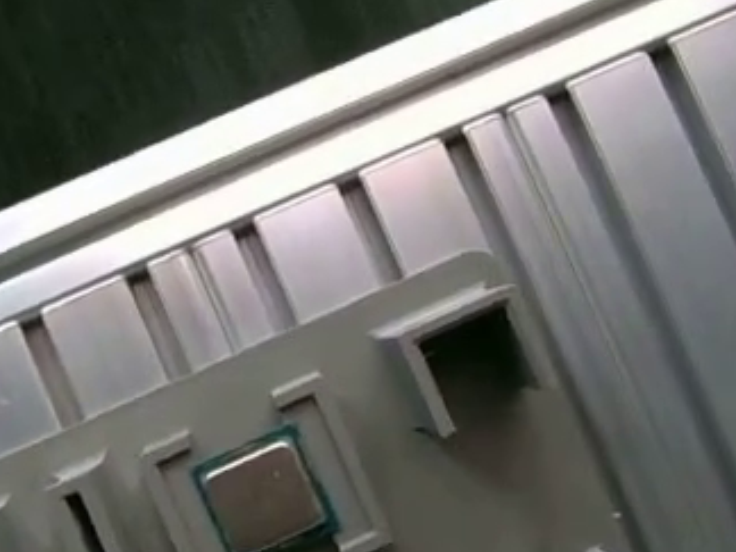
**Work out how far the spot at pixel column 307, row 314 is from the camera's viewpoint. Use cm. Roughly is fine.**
31 cm.

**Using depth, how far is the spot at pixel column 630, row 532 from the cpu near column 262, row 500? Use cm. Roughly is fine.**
13 cm.

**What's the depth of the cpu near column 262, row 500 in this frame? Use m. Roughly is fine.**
0.28 m.

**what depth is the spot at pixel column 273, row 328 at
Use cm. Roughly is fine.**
31 cm.

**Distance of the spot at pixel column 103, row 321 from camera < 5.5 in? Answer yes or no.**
No.

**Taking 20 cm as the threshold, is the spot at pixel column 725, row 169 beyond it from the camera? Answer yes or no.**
Yes.

